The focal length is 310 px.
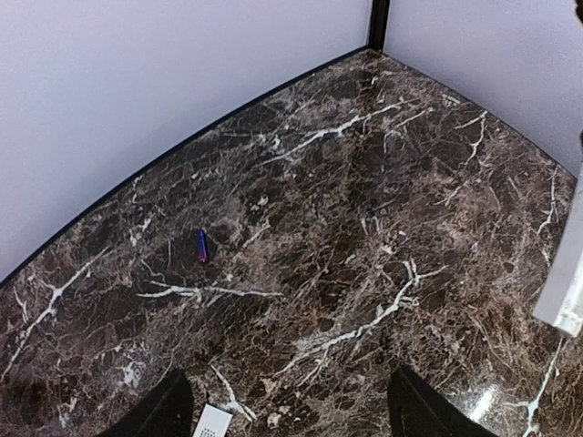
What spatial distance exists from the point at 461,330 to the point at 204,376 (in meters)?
0.28

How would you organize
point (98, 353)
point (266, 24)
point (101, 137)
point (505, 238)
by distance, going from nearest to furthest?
1. point (98, 353)
2. point (505, 238)
3. point (101, 137)
4. point (266, 24)

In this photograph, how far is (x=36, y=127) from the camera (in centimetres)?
30.2

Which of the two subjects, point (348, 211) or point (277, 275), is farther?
point (348, 211)

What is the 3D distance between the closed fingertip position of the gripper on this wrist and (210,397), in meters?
0.23

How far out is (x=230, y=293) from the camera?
0.33 meters

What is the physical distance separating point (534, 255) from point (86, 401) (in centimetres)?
58.9

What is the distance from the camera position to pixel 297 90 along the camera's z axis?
0.53 m

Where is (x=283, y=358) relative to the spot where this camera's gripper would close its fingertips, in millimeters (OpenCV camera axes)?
(-3, 84, 199)

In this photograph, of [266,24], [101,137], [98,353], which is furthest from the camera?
[266,24]

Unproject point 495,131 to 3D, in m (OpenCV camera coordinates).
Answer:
(0.380, -0.159, 0.460)

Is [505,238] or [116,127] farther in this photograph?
[116,127]

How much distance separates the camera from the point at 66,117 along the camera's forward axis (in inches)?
12.85

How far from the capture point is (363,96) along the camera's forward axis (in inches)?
20.17

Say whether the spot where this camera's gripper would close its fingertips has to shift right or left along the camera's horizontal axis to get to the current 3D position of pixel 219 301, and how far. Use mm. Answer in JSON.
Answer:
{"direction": "left", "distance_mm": 72}

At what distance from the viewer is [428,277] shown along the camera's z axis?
0.33 metres

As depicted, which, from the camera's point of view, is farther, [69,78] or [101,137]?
[101,137]

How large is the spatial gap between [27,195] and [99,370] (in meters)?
0.26

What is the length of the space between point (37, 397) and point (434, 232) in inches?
21.29

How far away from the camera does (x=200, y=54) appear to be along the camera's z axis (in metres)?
0.41

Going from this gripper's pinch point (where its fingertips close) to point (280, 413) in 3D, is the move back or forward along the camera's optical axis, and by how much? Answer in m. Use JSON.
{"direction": "forward", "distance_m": 0.169}

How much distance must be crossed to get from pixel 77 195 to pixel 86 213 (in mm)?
31

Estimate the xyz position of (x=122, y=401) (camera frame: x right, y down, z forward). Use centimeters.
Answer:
(-17.3, 19.5, 26.5)

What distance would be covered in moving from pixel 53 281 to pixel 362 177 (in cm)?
45.1

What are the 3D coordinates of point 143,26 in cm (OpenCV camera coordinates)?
(-18.3, -25.2, 32.7)

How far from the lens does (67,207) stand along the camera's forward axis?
0.40m

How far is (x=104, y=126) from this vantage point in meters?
0.38
